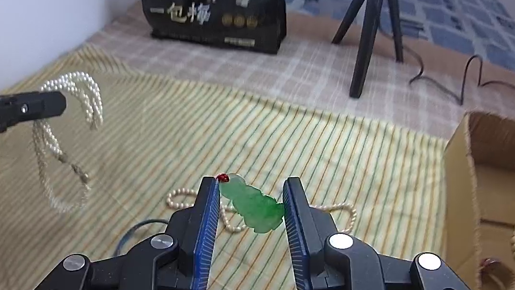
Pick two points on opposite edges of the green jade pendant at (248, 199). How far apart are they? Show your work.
Physical size ≈ 1.3 cm
Opposite edges: (239, 214), (256, 187)
Size in pixels = √((256 - 239)² + (214 - 187)²) = 32 px
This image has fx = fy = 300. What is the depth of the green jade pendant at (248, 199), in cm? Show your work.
Depth = focal length × physical size / size in pixels = 300 × 1.3 / 32 = 12.2 cm
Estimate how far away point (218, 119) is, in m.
0.33
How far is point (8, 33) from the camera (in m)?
0.34
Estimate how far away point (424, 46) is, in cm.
45.4
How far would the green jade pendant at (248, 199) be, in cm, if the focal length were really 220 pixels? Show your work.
Depth = focal length × physical size / size in pixels = 220 × 1.3 / 32 = 8.9 cm
